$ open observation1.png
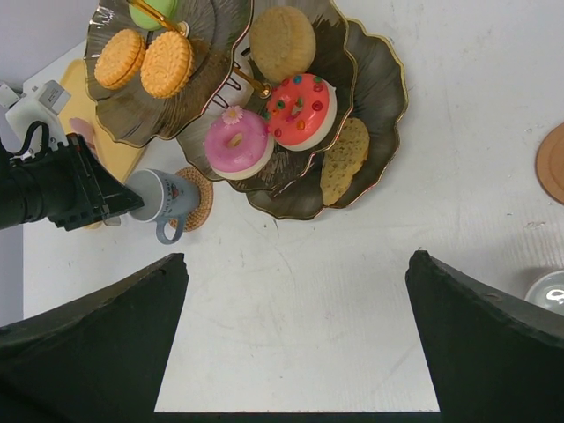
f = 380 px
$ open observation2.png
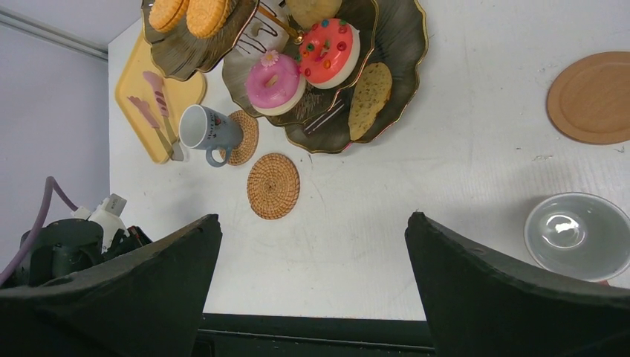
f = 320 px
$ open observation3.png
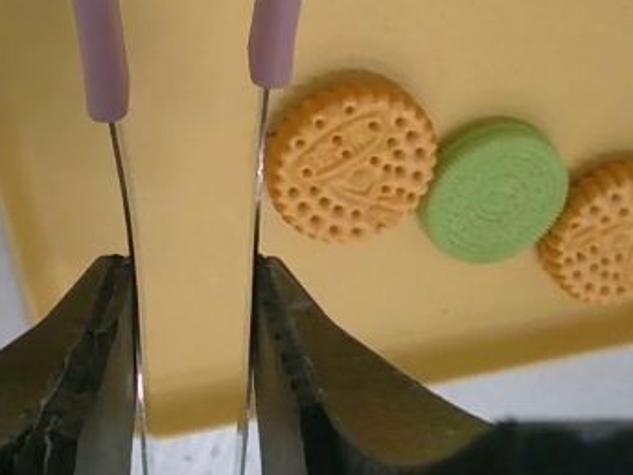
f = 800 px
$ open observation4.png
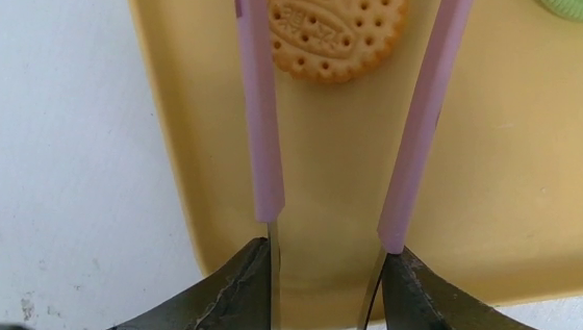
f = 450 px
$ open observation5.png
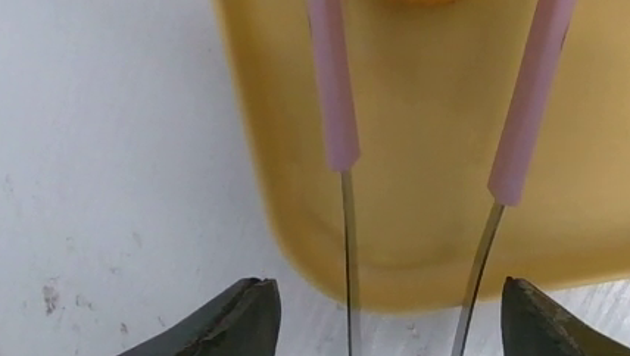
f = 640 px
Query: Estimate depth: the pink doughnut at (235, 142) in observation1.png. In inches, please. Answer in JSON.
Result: {"result_in": 14.1}
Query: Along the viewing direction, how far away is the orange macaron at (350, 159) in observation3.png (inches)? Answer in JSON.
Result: {"result_in": 8.7}
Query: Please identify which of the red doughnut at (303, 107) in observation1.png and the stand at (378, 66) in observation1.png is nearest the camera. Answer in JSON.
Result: {"result": "red doughnut"}
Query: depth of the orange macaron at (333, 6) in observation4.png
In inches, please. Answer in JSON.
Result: {"result_in": 5.1}
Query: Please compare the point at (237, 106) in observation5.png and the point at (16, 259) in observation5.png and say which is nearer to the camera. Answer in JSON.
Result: {"result": "point at (237, 106) in observation5.png"}
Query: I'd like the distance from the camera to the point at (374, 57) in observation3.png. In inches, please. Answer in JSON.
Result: {"result_in": 8.6}
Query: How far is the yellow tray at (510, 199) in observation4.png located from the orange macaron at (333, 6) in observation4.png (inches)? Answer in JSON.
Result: {"result_in": 3.2}
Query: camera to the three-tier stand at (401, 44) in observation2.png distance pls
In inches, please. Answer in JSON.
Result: {"result_in": 15.7}
